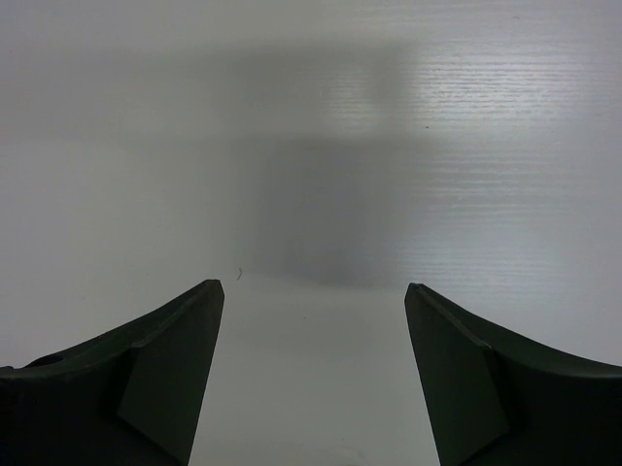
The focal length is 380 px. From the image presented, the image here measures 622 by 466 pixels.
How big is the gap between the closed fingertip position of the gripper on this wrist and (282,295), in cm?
13.5

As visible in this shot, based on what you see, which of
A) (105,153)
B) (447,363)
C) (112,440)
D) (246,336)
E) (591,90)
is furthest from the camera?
(246,336)

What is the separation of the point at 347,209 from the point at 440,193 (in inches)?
2.32

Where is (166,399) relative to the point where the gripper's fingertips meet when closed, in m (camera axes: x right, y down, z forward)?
(-0.035, 0.019, -0.054)

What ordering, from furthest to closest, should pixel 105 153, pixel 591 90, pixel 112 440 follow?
pixel 105 153 > pixel 591 90 > pixel 112 440

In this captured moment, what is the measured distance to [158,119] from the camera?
248 mm

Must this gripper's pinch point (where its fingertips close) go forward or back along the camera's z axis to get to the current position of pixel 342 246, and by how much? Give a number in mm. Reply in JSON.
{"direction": "forward", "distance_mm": 110}

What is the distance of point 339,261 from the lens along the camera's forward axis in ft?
0.863

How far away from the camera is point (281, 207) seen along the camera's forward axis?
25.6 cm

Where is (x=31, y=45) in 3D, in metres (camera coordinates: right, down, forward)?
(-0.185, -0.125, 0.245)

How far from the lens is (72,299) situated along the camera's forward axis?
1.037 feet

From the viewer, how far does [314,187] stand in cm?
24.8

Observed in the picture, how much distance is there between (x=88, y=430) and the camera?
6.3cm

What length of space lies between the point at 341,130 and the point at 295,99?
0.109ft

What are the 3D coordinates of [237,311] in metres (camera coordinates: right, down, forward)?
(-0.062, 0.056, 0.292)

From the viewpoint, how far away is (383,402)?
301 mm

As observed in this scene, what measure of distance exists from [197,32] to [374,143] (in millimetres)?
124

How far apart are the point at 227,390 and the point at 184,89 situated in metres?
0.239

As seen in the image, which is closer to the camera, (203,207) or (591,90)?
(591,90)

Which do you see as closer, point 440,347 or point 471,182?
point 440,347

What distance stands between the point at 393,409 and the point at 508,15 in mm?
276

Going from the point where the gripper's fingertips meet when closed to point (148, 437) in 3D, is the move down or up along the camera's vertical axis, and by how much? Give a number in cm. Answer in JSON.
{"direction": "down", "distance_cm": 2.3}

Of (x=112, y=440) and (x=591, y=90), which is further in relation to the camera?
(x=591, y=90)

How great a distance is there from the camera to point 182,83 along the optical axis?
0.237m

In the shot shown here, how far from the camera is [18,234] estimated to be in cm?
30.1

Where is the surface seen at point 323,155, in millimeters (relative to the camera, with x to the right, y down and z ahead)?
(3, -51, 239)

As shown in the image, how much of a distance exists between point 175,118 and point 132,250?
4.26 inches
